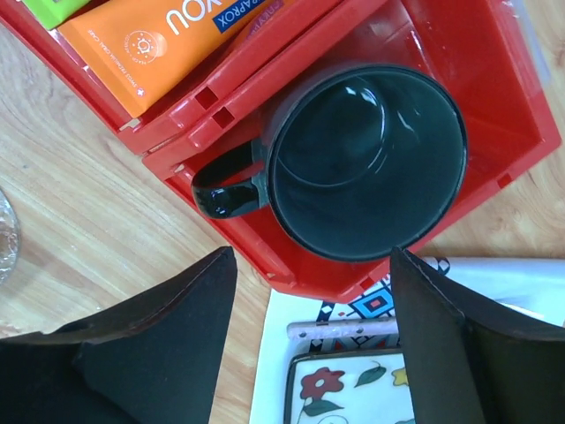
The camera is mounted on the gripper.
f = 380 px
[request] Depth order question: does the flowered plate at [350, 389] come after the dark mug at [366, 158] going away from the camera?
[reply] yes
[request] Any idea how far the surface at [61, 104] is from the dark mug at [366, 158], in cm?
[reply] The distance is about 18.0 cm.
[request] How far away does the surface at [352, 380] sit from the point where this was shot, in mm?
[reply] Around 319 mm.
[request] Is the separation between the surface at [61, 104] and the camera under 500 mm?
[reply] yes
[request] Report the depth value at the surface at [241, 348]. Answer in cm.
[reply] About 30.9 cm.
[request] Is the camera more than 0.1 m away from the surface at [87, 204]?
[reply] yes
